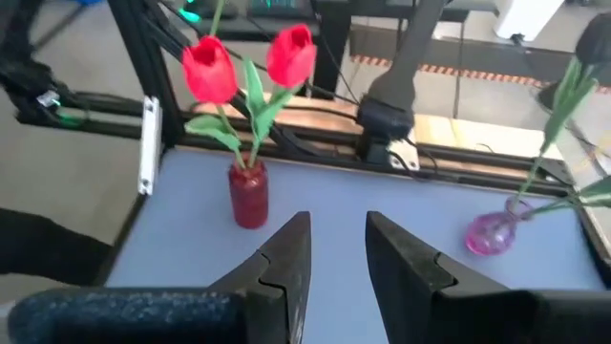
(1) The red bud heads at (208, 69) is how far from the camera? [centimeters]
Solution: The camera is 23.7 cm from the red bud heads at (208, 69).
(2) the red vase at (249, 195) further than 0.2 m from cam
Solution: yep
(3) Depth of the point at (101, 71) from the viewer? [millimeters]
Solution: Depth: 2020 mm.
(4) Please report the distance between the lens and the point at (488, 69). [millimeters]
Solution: Close to 2329 mm.
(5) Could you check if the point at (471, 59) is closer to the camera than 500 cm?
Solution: yep
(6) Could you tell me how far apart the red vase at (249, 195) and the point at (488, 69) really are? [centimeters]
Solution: Roughly 253.9 cm.
